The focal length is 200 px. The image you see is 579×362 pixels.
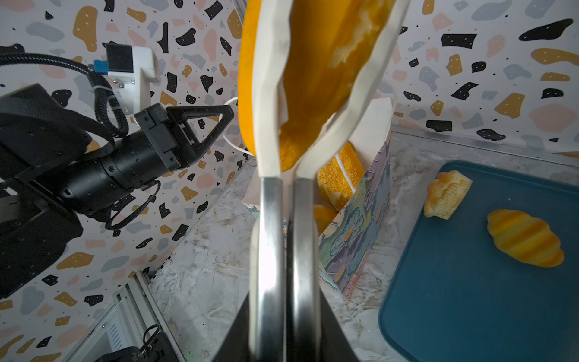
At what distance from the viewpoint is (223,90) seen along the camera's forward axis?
2.120ft

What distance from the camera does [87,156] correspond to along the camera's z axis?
0.717 ft

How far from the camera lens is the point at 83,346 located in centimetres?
53.6

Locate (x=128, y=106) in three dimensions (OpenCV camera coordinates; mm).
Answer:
(-185, -81, 240)

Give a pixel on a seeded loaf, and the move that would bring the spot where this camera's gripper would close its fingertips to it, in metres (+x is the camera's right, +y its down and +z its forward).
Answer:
(340,175), offset (0.095, -0.057, 0.249)

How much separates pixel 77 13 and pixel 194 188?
1.445ft

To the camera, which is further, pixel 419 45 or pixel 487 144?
pixel 487 144

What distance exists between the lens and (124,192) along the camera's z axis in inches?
9.26

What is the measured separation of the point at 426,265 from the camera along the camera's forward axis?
366 millimetres

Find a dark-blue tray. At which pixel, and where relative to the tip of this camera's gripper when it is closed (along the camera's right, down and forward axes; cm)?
[469, 298], offset (29.6, 12.7, 22.8)

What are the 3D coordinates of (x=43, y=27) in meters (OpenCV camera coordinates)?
(-0.438, -0.258, 0.368)

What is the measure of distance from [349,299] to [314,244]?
0.387 m

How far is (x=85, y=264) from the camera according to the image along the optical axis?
515 millimetres

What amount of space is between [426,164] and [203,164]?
0.632 m

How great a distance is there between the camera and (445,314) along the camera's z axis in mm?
323

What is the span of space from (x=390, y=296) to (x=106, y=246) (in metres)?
0.684

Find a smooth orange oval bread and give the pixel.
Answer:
(326,62)

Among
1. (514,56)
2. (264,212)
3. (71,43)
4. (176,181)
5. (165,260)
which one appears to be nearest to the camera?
(264,212)

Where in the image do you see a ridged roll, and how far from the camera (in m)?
(525,238), 0.303 m

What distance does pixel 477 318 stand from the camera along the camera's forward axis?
308 mm

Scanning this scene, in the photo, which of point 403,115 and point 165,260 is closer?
point 403,115

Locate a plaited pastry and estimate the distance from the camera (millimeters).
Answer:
[446, 198], 349 millimeters
